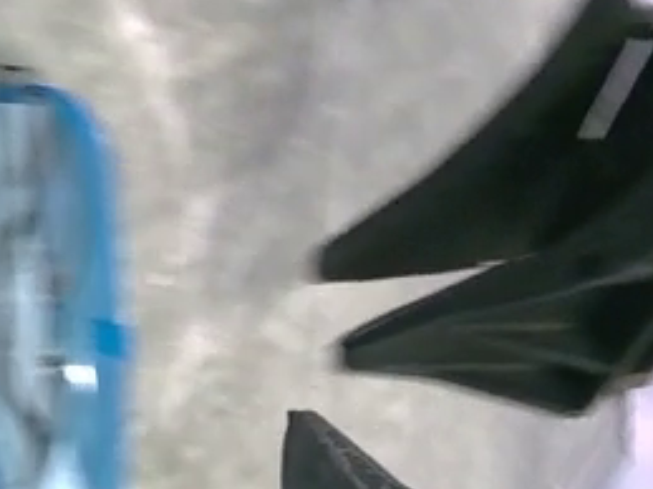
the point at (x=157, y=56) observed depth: 349 millimeters
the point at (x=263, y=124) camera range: 410 millimeters
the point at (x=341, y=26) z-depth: 455 millimeters
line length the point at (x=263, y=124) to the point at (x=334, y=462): 304 millimeters
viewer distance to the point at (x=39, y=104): 275 millimeters
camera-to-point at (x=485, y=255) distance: 340 millimeters
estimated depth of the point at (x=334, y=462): 117 millimeters
